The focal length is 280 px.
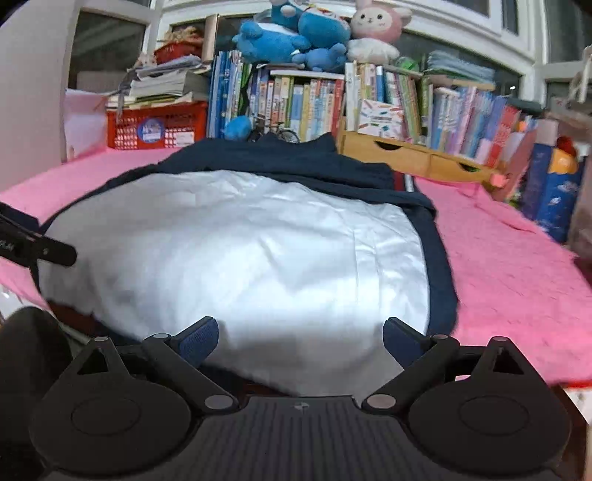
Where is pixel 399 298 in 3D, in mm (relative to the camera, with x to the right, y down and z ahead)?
(65, 28, 176)

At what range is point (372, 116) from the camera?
613 mm

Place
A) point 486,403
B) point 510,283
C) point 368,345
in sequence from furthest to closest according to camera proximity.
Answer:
point 510,283 → point 368,345 → point 486,403

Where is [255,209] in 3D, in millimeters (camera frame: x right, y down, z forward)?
(-47, -48, 275)

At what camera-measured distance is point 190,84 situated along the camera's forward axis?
0.56 meters

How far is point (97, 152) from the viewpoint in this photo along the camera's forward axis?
2.089 feet

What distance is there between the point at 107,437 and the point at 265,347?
130 millimetres

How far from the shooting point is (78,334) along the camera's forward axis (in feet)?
0.64

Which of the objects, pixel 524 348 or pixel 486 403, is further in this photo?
pixel 524 348

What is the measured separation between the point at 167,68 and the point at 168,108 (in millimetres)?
119

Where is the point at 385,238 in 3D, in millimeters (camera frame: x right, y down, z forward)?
(76, -16, 242)

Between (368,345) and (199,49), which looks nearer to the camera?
(368,345)

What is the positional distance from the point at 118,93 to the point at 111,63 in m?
0.15

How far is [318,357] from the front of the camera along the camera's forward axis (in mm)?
163

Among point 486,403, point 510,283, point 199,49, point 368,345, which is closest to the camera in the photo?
point 486,403

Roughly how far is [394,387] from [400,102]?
771 millimetres

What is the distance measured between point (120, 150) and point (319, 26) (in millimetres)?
665

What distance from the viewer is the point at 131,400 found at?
49 mm

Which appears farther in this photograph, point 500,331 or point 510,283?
point 510,283

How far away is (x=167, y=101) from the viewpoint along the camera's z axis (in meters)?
0.55

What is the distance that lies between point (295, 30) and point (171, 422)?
33.09 inches

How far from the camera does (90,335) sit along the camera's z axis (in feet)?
0.63

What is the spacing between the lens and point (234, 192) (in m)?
0.32
